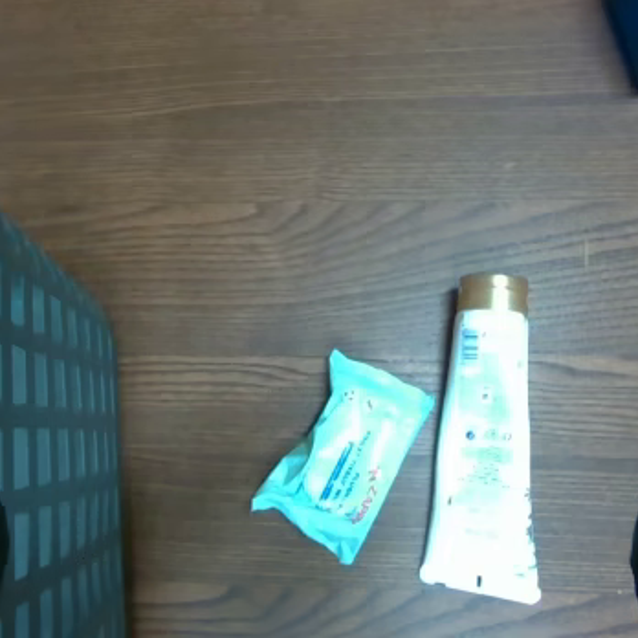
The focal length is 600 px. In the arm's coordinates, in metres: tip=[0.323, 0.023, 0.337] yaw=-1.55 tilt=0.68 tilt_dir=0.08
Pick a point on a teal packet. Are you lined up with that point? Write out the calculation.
Teal packet: pixel (327, 484)
Going straight down, the gripper lands at: (329, 464)
Error right in the picture ≈ -0.001 m
Error up in the picture ≈ -0.013 m
Picture right, in the arm's axes = (cos(yaw), sin(yaw)) = (cos(-1.55), sin(-1.55)) = (0.021, -1.000)
Picture up, in the arm's axes = (-sin(yaw), cos(yaw)) = (1.000, 0.021)
Move = error right × picture right + error up × picture up = -0.001 × (0.021, -1.000) + (-0.013) × (1.000, 0.021) = (-0.013, 0.001) m
Goal = tip + move = (0.323, 0.023) + (-0.013, 0.001) = (0.310, 0.024) m
Length of the move = √((-0.013)² + 0.001²) = 0.013 m
Lined up (within 0.02 m)? 0.013 < 0.02, so yes
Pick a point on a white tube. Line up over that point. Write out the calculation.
White tube: pixel (481, 549)
Going straight down, the gripper lands at: (329, 464)
Error right in the picture ≈ 0.099 m
Error up in the picture ≈ -0.052 m
Picture right, in the arm's axes = (cos(yaw), sin(yaw)) = (cos(-1.55), sin(-1.55)) = (0.021, -1.000)
Picture up, in the arm's axes = (-sin(yaw), cos(yaw)) = (1.000, 0.021)
Move = error right × picture right + error up × picture up = 0.099 × (0.021, -1.000) + (-0.052) × (1.000, 0.021) = (-0.050, -0.100) m
Goal = tip + move = (0.323, 0.023) + (-0.050, -0.100) = (0.273, -0.077) m
Length of the move = √((-0.050)² + (-0.100)²) = 0.112 m
Lined up to begin with (within 0.02 m)? 0.112 ≥ 0.02, so no
